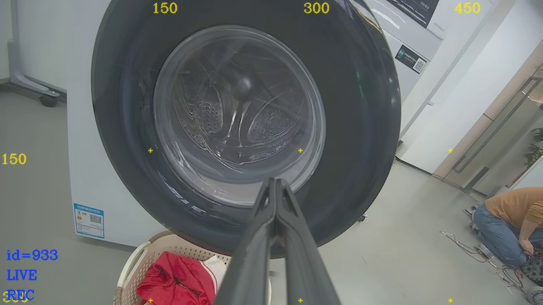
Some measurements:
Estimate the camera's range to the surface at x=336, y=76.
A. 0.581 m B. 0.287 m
B
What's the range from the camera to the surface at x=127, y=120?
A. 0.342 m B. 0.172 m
A
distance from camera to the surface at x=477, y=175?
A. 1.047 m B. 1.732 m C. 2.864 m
C
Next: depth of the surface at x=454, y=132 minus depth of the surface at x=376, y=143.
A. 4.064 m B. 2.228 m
B
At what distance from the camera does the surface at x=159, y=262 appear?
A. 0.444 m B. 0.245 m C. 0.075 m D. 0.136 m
A
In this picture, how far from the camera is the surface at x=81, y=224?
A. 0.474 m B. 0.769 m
A
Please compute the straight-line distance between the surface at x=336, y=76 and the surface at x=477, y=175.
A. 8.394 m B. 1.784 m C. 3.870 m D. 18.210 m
C
